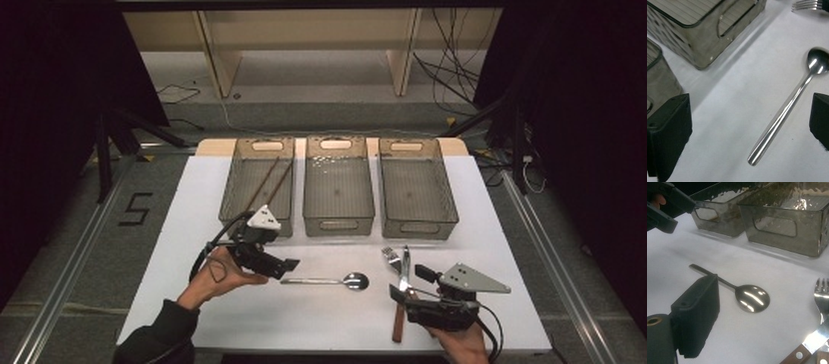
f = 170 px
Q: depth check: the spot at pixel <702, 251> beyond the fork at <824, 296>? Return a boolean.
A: true
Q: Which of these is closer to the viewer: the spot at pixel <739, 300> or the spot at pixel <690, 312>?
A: the spot at pixel <690, 312>
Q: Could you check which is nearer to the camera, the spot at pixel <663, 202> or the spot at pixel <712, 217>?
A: It looks like the spot at pixel <663, 202> is nearer.
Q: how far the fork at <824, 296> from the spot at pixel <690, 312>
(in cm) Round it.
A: Around 16 centimetres, point to point.
